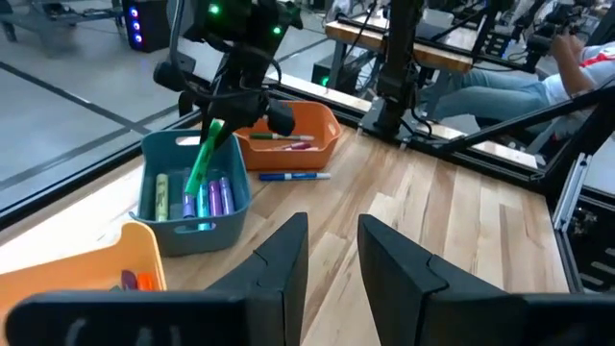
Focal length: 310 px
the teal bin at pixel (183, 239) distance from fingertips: 323 mm.
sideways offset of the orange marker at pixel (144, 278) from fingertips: 204 mm to the left.
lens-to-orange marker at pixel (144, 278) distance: 362 mm.
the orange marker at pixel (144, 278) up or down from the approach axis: Down.
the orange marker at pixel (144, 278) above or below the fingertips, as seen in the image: Below.
